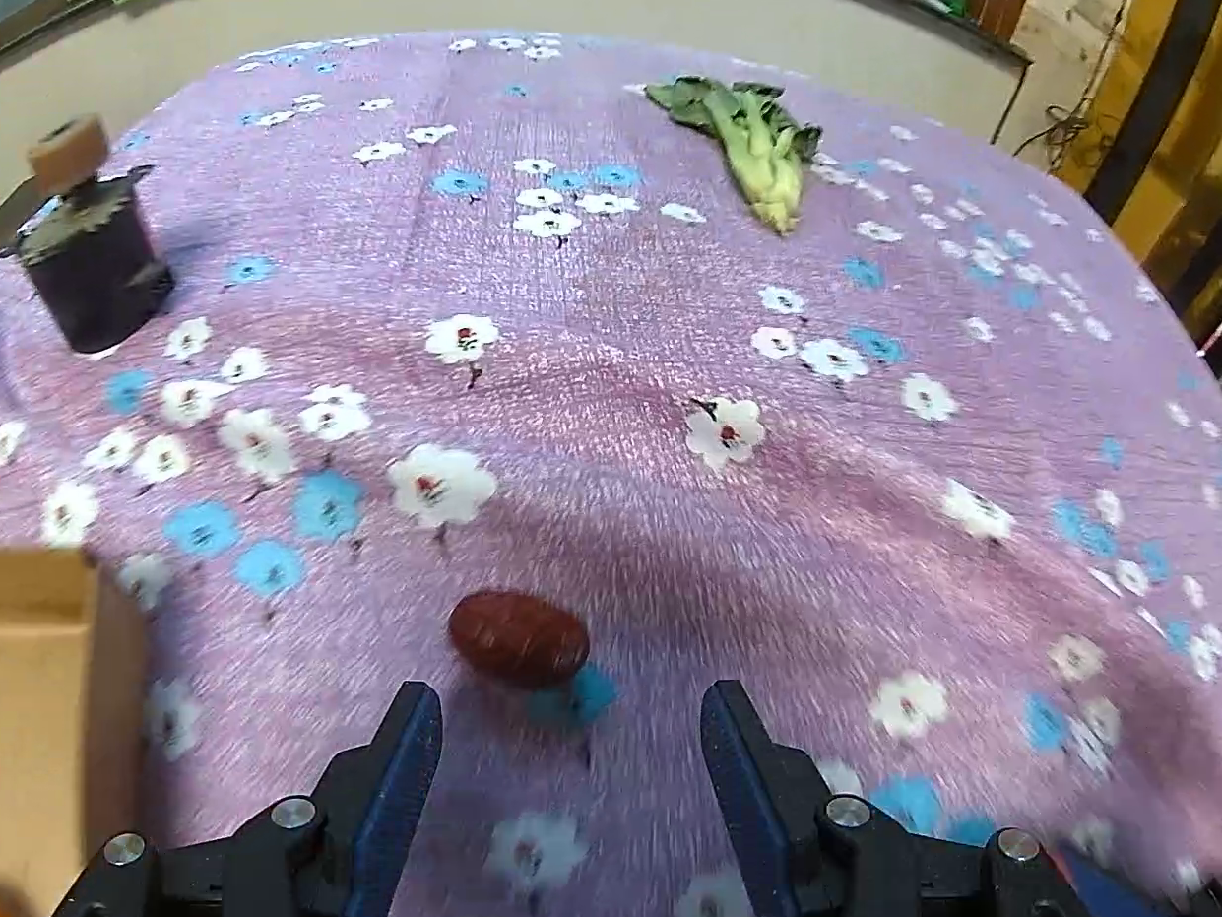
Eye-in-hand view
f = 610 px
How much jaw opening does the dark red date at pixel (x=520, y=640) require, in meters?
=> 0.02 m
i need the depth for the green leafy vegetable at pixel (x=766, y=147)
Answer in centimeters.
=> 26 cm
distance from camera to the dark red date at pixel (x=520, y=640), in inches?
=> 5 in
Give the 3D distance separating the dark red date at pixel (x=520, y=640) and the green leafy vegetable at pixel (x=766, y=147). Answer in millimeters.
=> 280 mm
